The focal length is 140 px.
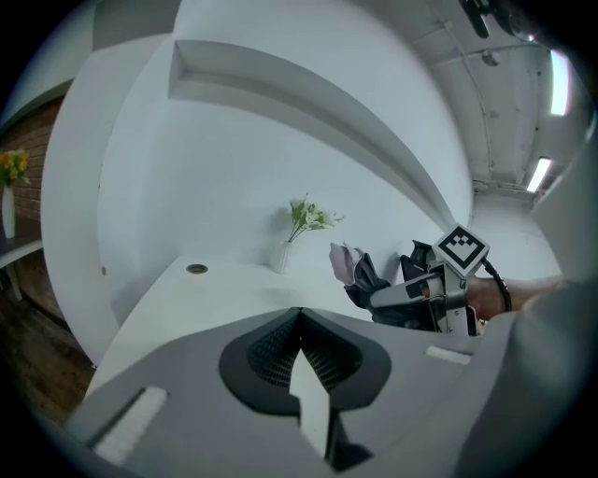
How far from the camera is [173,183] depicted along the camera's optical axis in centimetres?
36.4

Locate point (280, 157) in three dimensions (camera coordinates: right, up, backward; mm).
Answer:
(-69, 305, -485)

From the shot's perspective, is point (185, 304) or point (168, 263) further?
point (168, 263)

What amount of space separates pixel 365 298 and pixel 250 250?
1.423 feet

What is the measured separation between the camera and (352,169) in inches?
24.51

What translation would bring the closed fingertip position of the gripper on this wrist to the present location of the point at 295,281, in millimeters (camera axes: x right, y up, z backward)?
(-21, -104, -387)

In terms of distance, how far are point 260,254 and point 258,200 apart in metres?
0.210

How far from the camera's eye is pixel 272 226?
0.539m

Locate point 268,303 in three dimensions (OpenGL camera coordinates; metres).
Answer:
(-0.079, -0.170, -0.340)

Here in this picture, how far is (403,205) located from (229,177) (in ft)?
3.517

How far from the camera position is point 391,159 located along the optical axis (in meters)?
0.714

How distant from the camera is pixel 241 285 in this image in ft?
1.267

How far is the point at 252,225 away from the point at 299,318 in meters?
0.460

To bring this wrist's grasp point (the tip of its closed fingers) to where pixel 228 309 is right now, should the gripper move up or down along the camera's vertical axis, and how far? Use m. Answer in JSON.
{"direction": "down", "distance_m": 0.108}

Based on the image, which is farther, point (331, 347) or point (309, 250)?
point (309, 250)

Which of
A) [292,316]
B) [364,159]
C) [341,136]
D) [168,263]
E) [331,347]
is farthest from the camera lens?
[364,159]

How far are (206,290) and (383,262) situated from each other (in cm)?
102.4

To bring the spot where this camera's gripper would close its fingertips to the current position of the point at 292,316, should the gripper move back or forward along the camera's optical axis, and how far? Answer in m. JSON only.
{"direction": "back", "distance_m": 0.019}

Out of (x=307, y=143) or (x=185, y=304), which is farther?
(x=307, y=143)

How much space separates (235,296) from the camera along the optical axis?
33.0 cm

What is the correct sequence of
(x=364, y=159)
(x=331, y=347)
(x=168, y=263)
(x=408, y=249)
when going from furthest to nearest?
(x=408, y=249), (x=364, y=159), (x=168, y=263), (x=331, y=347)

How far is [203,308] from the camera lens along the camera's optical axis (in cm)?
25.3

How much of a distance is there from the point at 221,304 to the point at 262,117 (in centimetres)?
62.0

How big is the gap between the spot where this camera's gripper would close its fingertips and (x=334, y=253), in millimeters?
209

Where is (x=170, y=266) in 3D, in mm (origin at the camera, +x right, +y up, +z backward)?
(-400, -89, -345)

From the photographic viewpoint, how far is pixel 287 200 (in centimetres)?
53.7

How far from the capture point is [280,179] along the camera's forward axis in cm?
50.7
